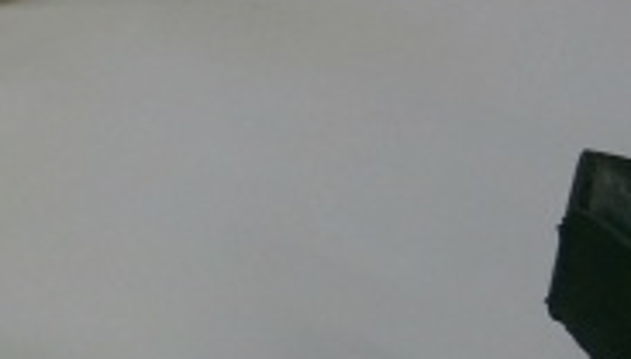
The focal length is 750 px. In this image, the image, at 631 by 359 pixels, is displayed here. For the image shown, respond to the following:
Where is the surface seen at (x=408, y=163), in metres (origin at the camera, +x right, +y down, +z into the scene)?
(0.028, -0.005, 0.249)

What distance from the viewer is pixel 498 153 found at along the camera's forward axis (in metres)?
0.255

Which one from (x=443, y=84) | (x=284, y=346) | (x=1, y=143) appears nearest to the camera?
(x=284, y=346)

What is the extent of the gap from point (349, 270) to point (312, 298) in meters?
0.015

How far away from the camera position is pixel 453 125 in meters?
0.266

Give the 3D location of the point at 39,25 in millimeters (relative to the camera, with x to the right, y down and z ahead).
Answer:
(-117, -66, 304)

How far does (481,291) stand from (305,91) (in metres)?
0.101

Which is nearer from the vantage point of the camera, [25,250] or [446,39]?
[25,250]

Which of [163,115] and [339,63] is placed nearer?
[163,115]

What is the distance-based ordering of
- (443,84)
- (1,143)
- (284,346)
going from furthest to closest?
(443,84)
(1,143)
(284,346)

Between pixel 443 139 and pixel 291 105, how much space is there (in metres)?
0.052

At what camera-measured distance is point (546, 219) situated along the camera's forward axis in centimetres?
23.4

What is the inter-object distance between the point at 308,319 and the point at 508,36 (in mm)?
165

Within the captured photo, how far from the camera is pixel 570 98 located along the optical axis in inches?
11.06

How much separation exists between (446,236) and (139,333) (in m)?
0.091

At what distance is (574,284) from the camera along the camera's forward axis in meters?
0.095

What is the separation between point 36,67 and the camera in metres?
0.279

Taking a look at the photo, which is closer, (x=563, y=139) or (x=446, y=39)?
(x=563, y=139)

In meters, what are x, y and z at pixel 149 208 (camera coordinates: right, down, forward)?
(-0.050, 0.009, 0.225)

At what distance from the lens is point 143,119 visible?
0.846ft

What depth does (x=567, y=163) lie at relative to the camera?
0.832ft

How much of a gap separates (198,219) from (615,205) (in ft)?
0.494

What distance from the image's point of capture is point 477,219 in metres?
0.232
